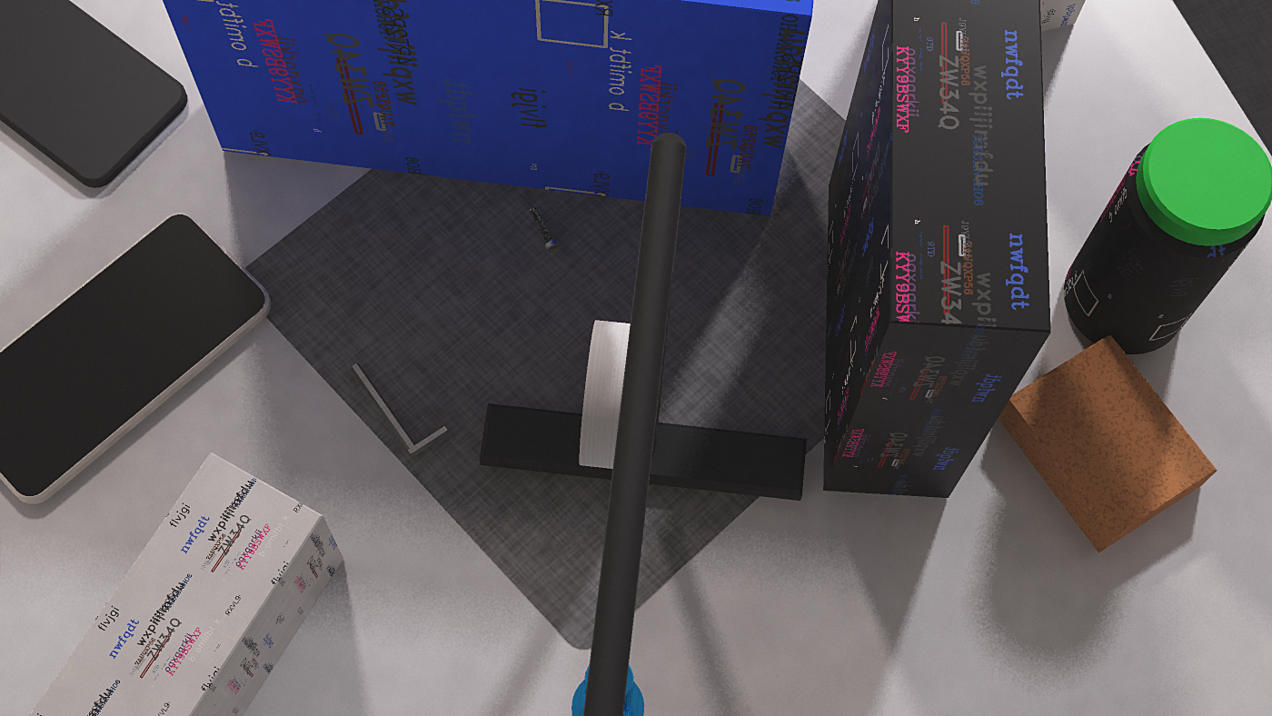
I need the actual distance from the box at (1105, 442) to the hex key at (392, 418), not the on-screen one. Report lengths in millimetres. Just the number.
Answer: 352
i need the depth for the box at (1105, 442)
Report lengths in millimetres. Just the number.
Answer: 886
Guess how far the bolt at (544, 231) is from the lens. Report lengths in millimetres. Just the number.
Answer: 943
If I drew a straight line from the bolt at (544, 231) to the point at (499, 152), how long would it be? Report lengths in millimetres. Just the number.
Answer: 49
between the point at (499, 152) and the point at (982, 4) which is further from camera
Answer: point at (499, 152)
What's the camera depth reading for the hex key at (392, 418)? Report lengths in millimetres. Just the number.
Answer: 904
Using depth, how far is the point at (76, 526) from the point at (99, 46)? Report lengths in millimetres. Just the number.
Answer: 267
